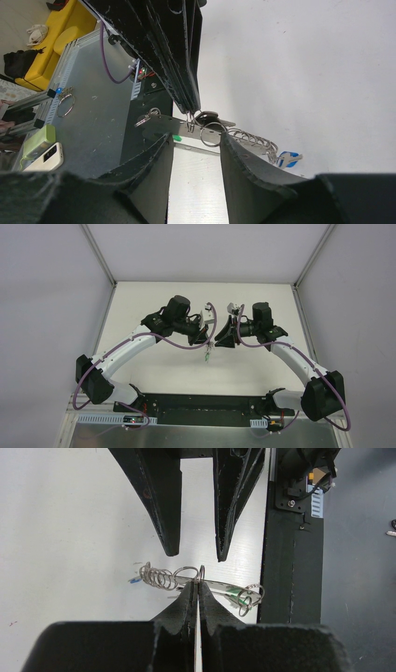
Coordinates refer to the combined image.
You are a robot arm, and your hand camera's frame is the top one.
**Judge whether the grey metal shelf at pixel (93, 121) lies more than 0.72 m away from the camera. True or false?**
False.

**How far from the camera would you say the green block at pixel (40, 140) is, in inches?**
Roughly 23.3 in.

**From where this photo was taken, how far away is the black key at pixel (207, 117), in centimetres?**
Somewhere near 16.8 cm.

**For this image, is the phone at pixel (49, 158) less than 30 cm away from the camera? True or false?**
False.

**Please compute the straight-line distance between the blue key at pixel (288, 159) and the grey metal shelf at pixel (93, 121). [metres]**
Estimated: 0.513 m.

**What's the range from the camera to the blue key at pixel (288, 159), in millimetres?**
Somewhere near 316 mm.

